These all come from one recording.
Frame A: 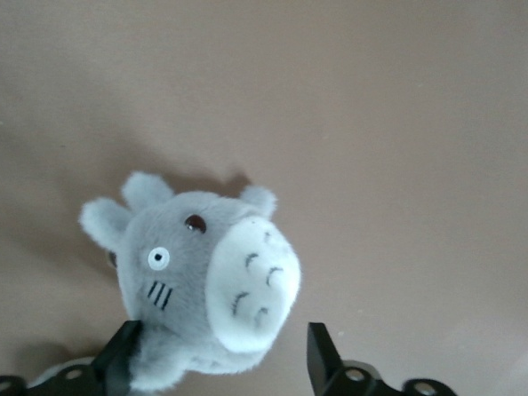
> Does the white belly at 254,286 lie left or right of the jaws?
right
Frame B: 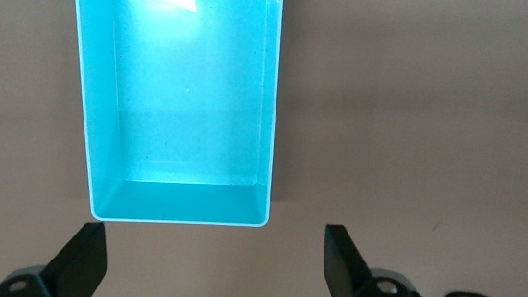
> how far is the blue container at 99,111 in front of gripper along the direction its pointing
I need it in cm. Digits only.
34.4
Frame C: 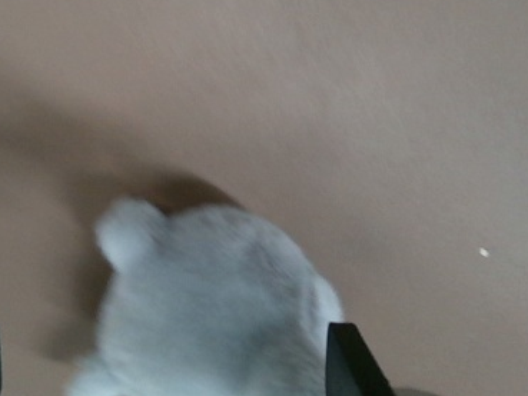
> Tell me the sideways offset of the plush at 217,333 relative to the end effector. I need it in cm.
1.7 right
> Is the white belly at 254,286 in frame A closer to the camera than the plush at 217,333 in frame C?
Yep
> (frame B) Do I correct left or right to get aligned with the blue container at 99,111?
left
